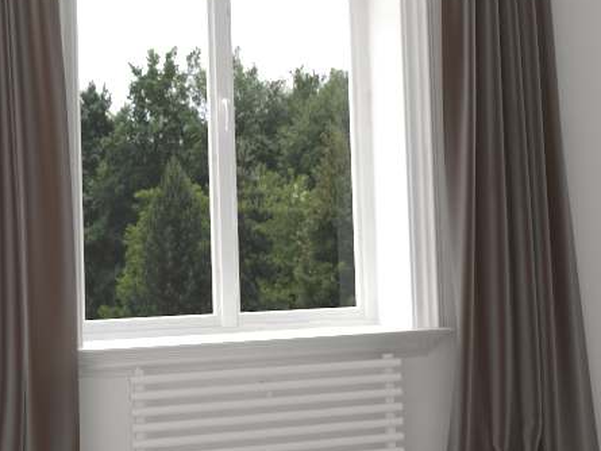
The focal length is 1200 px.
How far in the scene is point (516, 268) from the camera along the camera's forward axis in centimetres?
404

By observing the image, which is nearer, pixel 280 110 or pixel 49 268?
pixel 49 268

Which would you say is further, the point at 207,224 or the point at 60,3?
the point at 207,224

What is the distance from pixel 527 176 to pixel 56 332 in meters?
1.63

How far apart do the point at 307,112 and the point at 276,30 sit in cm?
31

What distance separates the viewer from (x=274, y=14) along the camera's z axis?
14.0 ft

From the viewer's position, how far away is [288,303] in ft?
14.0

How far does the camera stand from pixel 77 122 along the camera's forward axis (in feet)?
12.1

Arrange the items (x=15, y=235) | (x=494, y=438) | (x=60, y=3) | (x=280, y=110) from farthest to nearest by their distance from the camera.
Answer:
(x=280, y=110)
(x=494, y=438)
(x=60, y=3)
(x=15, y=235)

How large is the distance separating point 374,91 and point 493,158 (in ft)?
1.85

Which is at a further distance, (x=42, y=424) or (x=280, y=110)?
(x=280, y=110)

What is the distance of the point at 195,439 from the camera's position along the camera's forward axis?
11.9 ft

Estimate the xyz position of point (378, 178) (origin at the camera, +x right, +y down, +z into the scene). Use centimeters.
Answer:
(28, -17, 429)

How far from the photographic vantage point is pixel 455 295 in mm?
3980

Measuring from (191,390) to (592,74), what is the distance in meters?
1.86

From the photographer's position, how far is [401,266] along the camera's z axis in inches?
163

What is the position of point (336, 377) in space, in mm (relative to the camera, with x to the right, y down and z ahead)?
(116, 482, 3818)

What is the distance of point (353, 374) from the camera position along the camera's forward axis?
395 centimetres

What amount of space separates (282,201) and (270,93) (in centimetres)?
39

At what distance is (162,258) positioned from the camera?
13.5ft

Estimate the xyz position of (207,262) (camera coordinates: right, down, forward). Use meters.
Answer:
(-0.32, 0.13, 4.16)

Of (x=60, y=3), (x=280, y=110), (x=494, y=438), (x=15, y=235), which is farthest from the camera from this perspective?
(x=280, y=110)

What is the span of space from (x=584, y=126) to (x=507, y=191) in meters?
0.46
